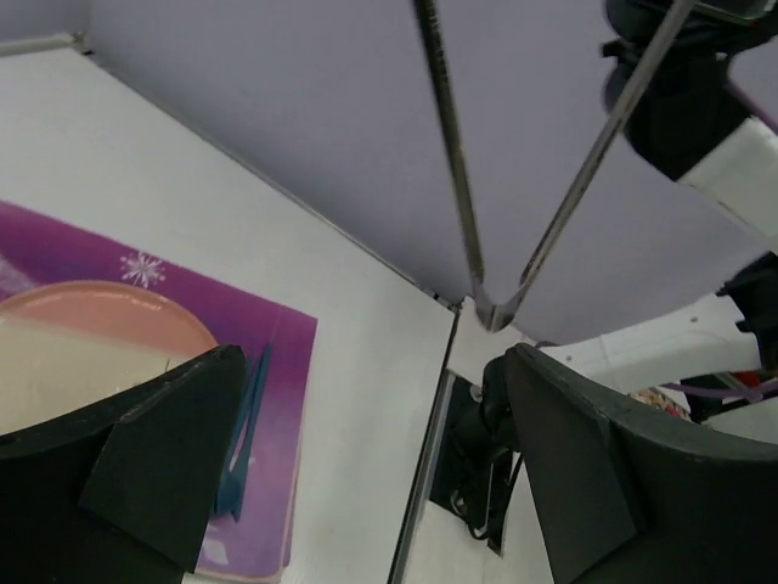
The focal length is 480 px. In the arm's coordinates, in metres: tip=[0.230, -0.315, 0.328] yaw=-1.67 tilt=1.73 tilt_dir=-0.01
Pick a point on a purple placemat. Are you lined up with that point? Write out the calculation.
Purple placemat: pixel (44, 250)
Going straight down, the gripper lands: below the image
Gap right in the image ≈ -0.211 m
Gap up in the image ≈ 0.267 m
Image right, in the arm's axes = (cos(yaw), sin(yaw)) = (cos(-1.67), sin(-1.67)) = (-0.099, -0.995)
Image up, in the arm's axes = (-sin(yaw), cos(yaw)) = (0.995, -0.099)
Move = gap right × image right + gap up × image up = -0.211 × (-0.099, -0.995) + 0.267 × (0.995, -0.099) = (0.287, 0.184) m
Goal = tip + move = (0.230, -0.315) + (0.287, 0.184) = (0.517, -0.131) m
Distance to move = √(0.287² + 0.184²) = 0.341 m
Lined up (within 0.02 m)? 0.341 ≥ 0.02, so no
